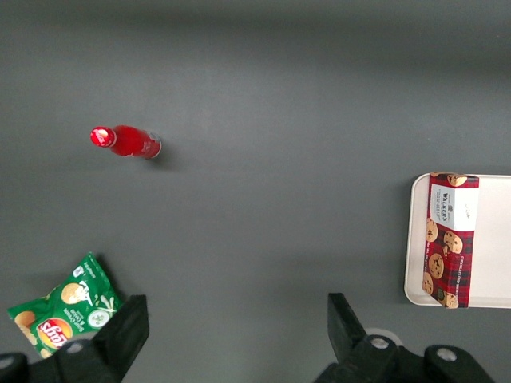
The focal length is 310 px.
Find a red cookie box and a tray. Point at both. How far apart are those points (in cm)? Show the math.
Red cookie box: pixel (453, 199), depth ≈ 53.1 cm
Tray: pixel (490, 285), depth ≈ 62.1 cm
Gap across the image ≈ 22.0 cm
Depth gap = 62.1 − 53.1 = 9.0 cm
Distance = √(gap across the image² + depth gap²) = √(22.0² + 9.0²) = 23.8 cm
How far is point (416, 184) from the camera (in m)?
0.606
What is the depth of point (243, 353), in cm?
64.9
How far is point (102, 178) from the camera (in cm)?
62.0
